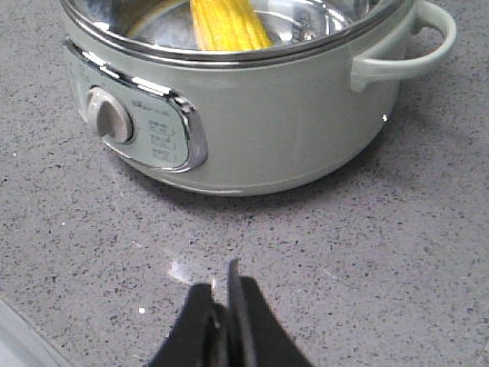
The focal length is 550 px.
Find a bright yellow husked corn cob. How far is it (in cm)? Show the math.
Pixel: (226, 22)
Edges: (191, 11), (249, 3)
Apparent span = √((249 − 191)² + (11 − 3)²) = 59 px
True span ≈ 4.6 cm
Depth = focal length × true span ÷ apparent span = 550 × 4.6 ÷ 59 = 42.9 cm
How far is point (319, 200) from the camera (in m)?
0.402
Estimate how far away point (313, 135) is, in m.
0.344
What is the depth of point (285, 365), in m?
0.081
